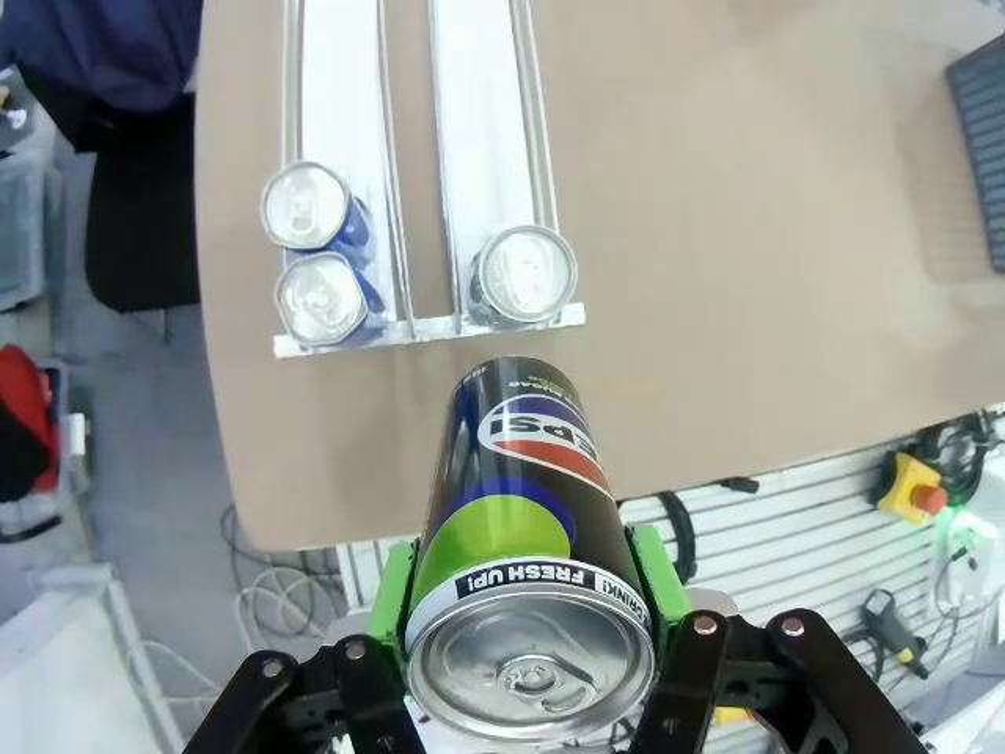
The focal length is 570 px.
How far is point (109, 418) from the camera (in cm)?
125.9
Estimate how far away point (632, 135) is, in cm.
44.6
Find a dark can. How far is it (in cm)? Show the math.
Pixel: (522, 275)
Edges: (522, 226), (522, 327)
Apparent size = 327 − 226 = 101 px
Actual size ≈ 5.5 cm
Depth = focal length × actual size ÷ apparent size = 570 × 5.5 ÷ 101 = 31.0 cm
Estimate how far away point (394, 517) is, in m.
0.456
